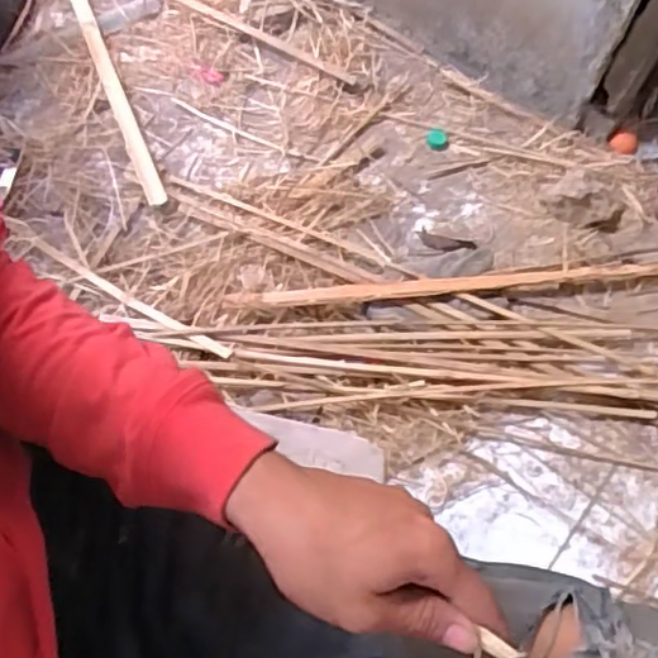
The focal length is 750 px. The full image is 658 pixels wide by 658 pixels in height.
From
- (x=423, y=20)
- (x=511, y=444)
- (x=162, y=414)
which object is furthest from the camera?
(x=423, y=20)

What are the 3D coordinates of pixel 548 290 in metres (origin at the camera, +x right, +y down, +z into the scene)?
(0.301, -0.053, 1.045)

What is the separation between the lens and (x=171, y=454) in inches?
14.92

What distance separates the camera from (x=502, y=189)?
1.132m

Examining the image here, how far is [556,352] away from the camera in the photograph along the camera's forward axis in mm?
990

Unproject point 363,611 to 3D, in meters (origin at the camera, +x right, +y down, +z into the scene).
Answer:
(0.017, 0.136, 0.365)

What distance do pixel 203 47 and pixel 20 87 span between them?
0.301 meters

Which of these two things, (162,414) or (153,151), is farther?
(153,151)

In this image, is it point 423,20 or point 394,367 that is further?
point 423,20

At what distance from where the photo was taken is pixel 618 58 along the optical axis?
106.8 centimetres

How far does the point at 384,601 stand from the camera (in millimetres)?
370

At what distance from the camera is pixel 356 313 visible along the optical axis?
0.987 meters

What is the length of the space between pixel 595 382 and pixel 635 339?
0.102m

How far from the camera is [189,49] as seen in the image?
1.212 metres

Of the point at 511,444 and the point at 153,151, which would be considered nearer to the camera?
the point at 511,444

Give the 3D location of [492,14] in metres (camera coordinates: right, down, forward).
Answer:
(0.244, -0.470, 1.123)

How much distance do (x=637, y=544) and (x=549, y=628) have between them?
45.7cm

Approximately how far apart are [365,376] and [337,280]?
0.475 feet

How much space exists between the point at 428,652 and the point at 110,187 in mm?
807

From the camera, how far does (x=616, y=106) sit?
1135 millimetres

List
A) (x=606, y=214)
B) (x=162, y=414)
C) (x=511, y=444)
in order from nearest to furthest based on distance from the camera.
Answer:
(x=162, y=414) → (x=511, y=444) → (x=606, y=214)

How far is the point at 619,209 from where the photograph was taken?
1.098 meters

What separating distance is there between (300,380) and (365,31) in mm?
647
